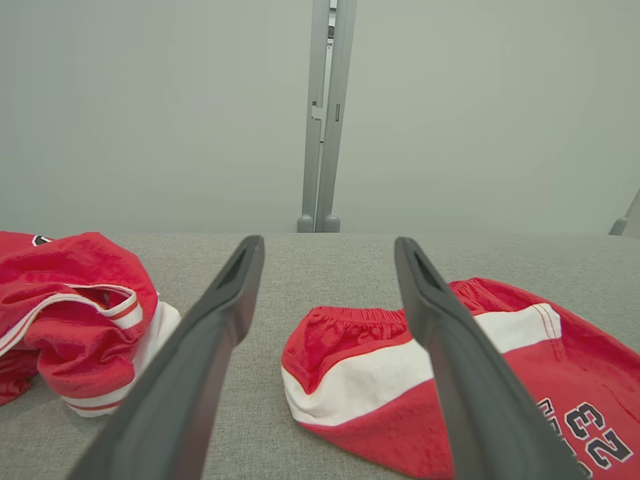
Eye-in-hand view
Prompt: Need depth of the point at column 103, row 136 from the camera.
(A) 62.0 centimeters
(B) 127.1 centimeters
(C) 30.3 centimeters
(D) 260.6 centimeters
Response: A

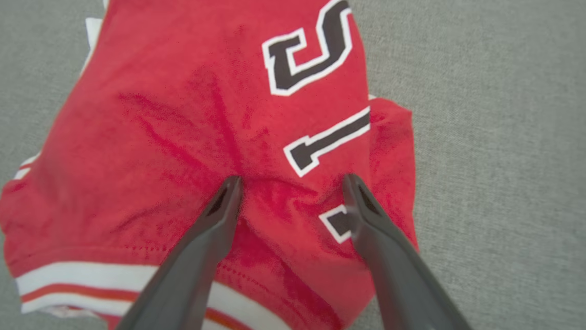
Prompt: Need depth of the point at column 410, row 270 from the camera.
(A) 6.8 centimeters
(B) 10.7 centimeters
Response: A

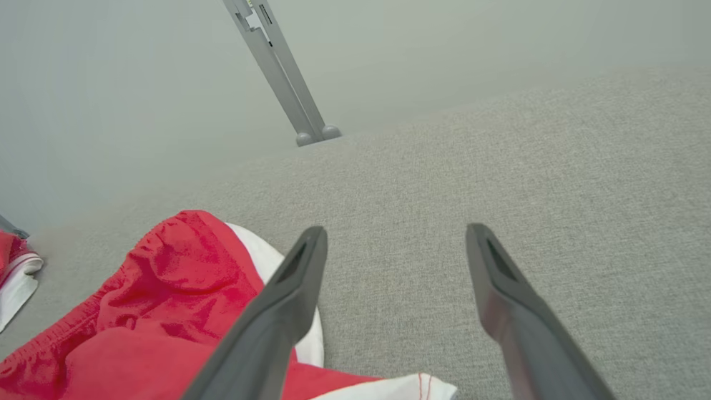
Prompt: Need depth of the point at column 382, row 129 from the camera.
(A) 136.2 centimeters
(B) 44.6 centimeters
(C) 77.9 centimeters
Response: B

